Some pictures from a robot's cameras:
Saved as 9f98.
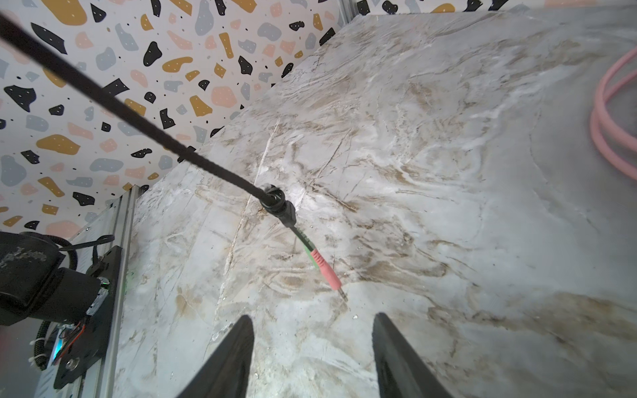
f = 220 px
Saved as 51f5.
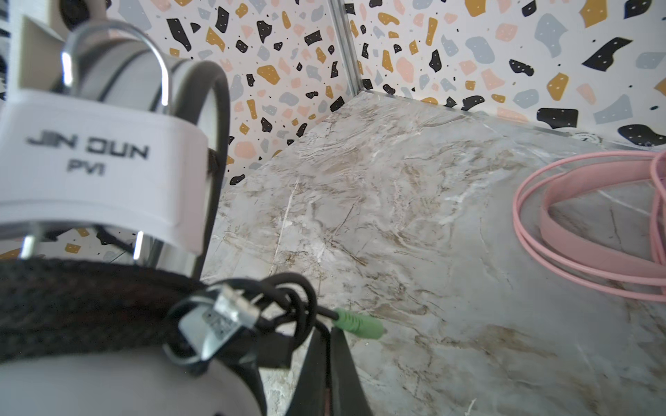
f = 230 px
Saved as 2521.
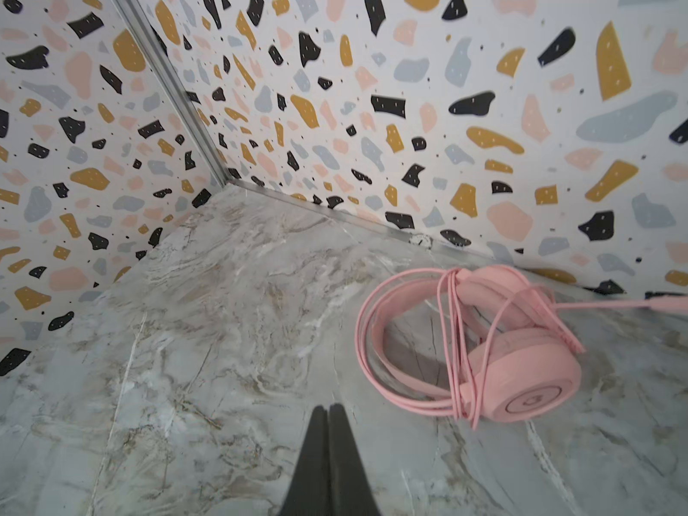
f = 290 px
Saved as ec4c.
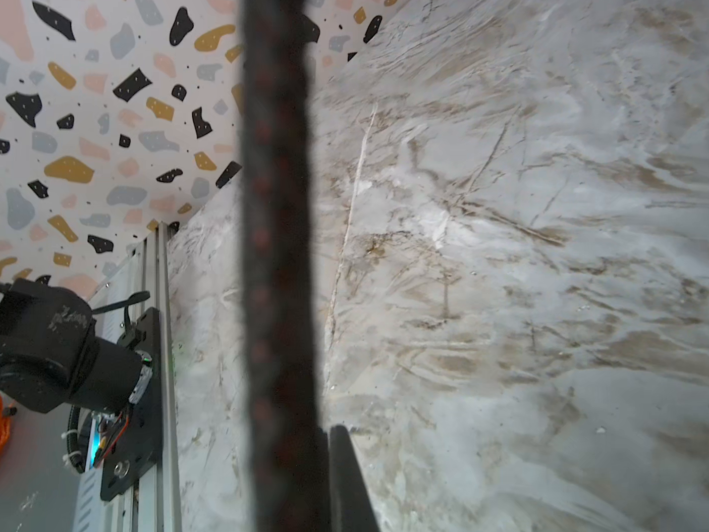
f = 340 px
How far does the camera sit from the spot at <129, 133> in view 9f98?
0.519 meters
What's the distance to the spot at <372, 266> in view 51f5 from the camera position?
0.349 meters
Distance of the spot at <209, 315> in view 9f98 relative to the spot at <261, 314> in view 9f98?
0.071 meters
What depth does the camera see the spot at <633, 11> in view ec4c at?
0.289 meters
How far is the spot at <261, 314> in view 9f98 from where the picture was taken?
0.227 meters
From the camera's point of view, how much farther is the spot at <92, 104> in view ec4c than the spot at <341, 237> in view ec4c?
0.137 meters
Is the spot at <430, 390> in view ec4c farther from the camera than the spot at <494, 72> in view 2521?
no
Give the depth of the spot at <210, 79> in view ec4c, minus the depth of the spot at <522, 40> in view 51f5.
0.134 meters
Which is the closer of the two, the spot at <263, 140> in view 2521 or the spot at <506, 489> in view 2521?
the spot at <506, 489> in view 2521
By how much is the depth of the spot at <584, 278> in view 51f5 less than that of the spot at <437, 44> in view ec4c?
0.164 meters
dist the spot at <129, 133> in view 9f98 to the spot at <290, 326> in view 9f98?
0.584 meters
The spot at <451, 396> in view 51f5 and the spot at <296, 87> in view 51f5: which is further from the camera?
the spot at <296, 87> in view 51f5
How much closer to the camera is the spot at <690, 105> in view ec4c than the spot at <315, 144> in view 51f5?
0.406 meters
